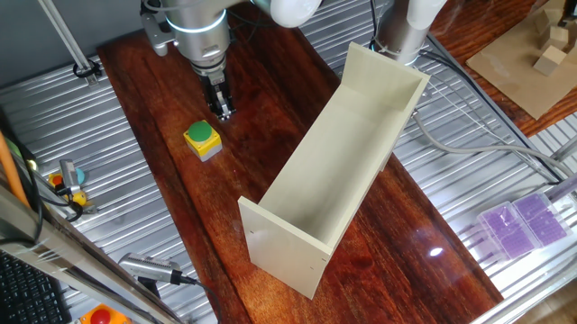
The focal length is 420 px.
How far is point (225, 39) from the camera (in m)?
0.736
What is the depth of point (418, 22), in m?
0.939
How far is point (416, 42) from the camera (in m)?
1.008
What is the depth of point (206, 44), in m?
0.706
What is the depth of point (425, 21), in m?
0.945
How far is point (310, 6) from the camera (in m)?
0.638
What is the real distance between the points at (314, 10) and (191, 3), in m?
0.188
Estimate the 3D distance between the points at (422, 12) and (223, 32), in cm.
45.8
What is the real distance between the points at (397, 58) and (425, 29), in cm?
10.0
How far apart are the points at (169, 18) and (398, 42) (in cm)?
57.0
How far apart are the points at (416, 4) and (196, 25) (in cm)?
48.4
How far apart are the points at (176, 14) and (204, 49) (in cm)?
8.0
